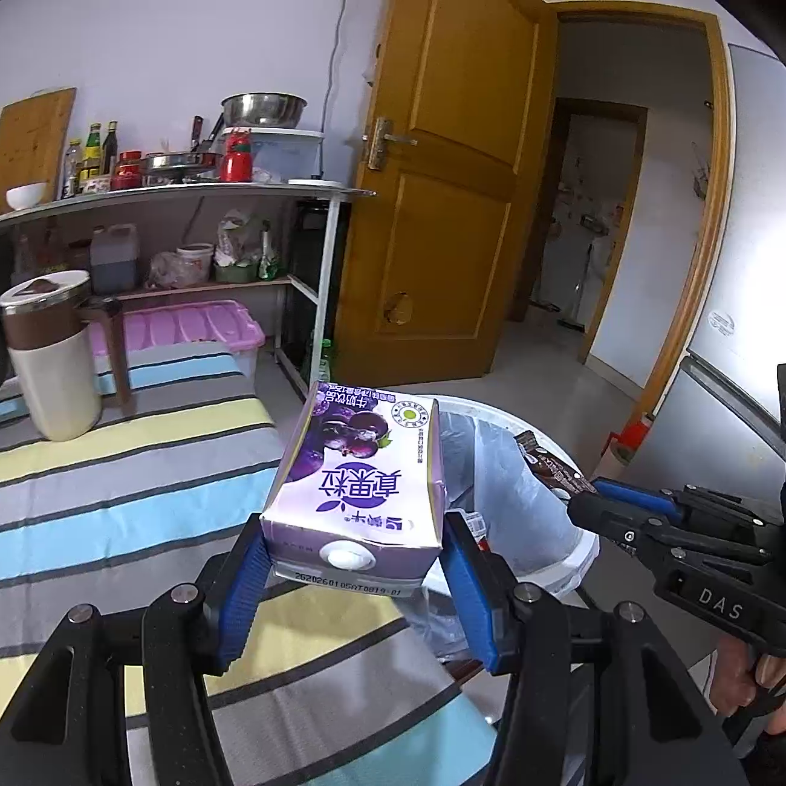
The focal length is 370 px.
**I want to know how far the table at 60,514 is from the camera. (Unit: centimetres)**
Depth: 20.0 centimetres.

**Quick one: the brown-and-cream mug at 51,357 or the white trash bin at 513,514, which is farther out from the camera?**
That's the white trash bin.

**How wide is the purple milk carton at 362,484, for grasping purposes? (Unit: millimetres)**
About 52 millimetres across.

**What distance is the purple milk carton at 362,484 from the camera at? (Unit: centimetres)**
I'd say 11.0 centimetres.

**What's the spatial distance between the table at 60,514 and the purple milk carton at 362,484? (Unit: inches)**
Straight line: 9.5 inches.

